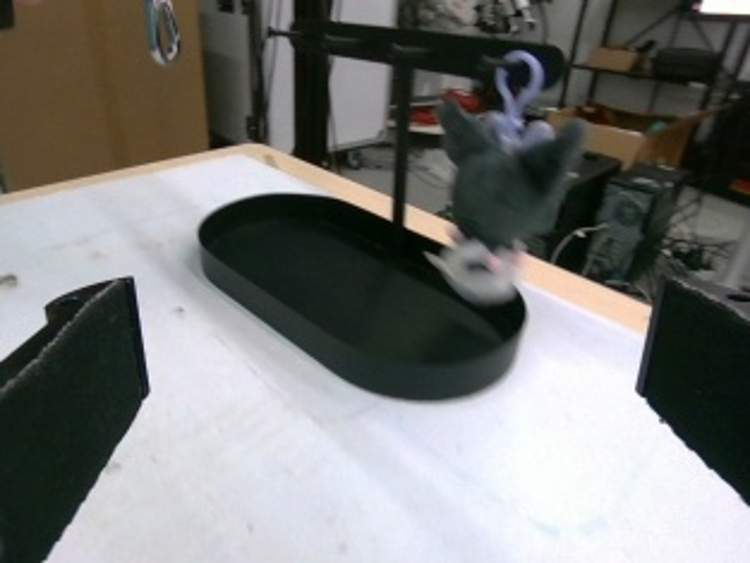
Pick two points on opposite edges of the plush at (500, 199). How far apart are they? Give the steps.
True span: about 10.6 cm
Edges: (485, 302), (509, 143)
Span in pixels = sqrt((509 - 485)^2 + (302 - 143)^2) = 161 px
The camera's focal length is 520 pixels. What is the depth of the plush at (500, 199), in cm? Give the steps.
Distance from the camera = focal length * true span / span in pixels = 520 * 10.6 / 161 = 34.2 cm
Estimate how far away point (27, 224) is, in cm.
52.3
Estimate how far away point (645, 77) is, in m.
2.574
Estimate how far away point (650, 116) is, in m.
2.365
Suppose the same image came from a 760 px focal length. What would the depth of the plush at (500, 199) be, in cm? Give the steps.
Distance from the camera = focal length * true span / span in pixels = 760 * 10.6 / 161 = 50.0 cm
